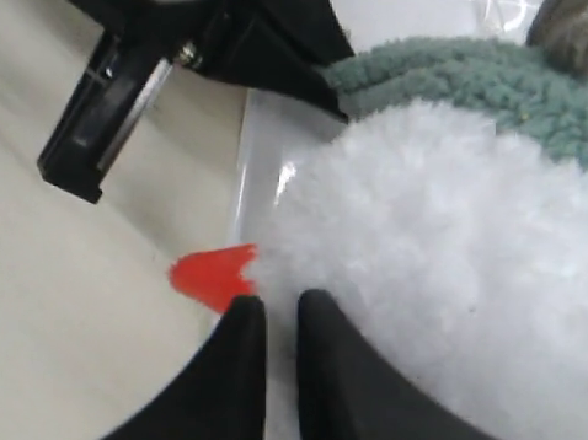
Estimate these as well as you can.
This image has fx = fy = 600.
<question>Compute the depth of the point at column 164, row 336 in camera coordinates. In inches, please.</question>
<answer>11.1</answer>
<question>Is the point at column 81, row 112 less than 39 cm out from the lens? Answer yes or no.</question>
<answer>yes</answer>
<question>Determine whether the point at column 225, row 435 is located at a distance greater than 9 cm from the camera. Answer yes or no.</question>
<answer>no</answer>
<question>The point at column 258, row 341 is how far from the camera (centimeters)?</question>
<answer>10.2</answer>
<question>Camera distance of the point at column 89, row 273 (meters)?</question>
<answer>0.281</answer>
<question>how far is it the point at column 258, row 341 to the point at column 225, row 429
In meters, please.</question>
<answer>0.033</answer>
